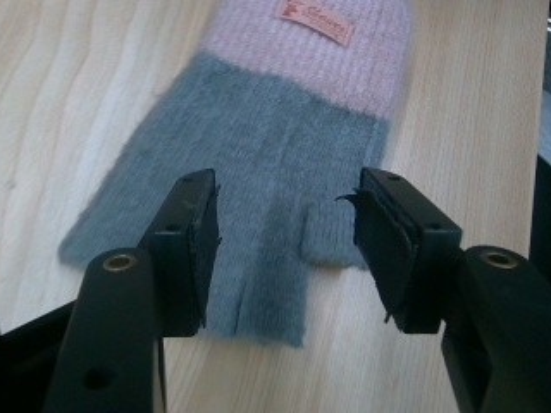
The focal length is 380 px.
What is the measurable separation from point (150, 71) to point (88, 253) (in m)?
0.09

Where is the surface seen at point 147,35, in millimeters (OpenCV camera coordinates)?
(-64, -85, 182)

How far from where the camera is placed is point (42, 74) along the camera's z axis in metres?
0.17

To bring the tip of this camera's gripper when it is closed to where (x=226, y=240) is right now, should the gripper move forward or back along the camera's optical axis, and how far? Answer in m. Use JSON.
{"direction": "forward", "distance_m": 0.039}

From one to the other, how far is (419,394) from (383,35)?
150mm

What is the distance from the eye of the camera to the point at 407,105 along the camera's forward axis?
0.617ft

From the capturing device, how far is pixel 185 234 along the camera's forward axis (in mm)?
77

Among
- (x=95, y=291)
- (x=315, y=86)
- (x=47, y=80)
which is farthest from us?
(x=47, y=80)

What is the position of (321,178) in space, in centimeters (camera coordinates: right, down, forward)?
(1.8, -1.2, 15.3)

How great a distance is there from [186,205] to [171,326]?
0.090 ft

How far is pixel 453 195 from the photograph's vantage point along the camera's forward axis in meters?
0.18

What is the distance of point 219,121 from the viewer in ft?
0.51

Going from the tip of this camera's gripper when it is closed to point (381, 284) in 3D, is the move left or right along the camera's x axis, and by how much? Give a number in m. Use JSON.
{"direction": "right", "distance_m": 0.026}

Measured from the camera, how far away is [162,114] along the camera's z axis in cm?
16.3

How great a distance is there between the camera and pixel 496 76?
0.649 ft

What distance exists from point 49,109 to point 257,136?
0.10m

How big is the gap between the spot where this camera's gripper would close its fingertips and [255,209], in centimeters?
4.2

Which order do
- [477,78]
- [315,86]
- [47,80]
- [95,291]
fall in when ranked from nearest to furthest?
[95,291], [315,86], [47,80], [477,78]

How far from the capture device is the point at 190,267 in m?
0.08

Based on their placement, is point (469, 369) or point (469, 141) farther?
point (469, 141)

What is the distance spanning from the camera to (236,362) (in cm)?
15.2

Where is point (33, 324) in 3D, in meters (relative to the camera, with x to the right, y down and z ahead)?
(-0.045, 0.022, 0.068)

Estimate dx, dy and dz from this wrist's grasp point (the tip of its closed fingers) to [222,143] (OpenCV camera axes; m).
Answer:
(-0.023, -0.021, 0.047)

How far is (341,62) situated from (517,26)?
126 millimetres

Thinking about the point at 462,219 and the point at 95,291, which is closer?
the point at 95,291
